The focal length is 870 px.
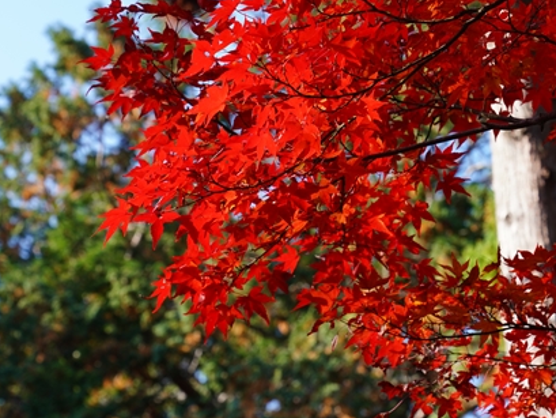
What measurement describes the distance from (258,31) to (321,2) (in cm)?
34

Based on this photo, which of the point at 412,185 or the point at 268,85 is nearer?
the point at 268,85

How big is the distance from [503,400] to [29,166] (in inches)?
516

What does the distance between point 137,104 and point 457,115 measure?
2.88 ft

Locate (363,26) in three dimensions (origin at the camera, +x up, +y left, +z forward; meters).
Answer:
(0.43, -0.20, 2.02)

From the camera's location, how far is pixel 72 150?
554 inches

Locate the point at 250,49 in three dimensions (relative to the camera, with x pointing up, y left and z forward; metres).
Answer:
(0.37, 0.06, 2.00)

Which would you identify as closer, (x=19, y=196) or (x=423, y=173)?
(x=423, y=173)

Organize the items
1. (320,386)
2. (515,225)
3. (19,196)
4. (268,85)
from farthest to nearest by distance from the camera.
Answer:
(19,196), (320,386), (515,225), (268,85)

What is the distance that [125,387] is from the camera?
39.1ft

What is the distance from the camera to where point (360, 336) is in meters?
2.35

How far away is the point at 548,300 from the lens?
2851mm

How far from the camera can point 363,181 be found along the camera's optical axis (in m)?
2.34

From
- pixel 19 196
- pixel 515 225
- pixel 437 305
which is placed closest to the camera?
pixel 437 305

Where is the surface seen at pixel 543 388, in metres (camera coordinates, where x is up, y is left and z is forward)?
(-0.54, -0.80, 2.59)

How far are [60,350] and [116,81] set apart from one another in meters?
9.17

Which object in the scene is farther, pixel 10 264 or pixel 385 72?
pixel 10 264

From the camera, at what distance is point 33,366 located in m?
10.5

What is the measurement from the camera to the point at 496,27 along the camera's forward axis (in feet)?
6.68

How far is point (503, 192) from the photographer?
3372mm

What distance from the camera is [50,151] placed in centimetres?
1429

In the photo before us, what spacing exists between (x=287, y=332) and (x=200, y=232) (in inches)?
362

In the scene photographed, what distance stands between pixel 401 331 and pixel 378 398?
7.26m
